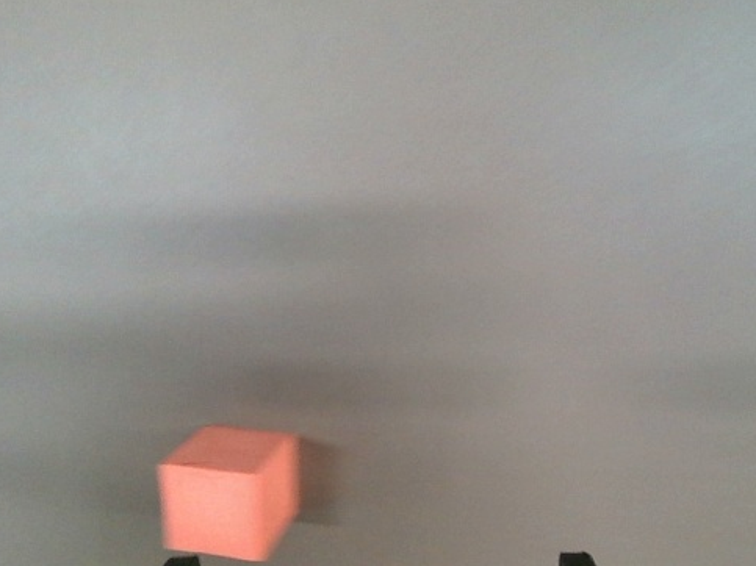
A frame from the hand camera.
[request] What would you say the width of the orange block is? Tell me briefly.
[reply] Roughly 9.3 centimetres.
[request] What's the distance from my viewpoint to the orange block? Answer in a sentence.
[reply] It's roughly 36.3 centimetres from the lens.
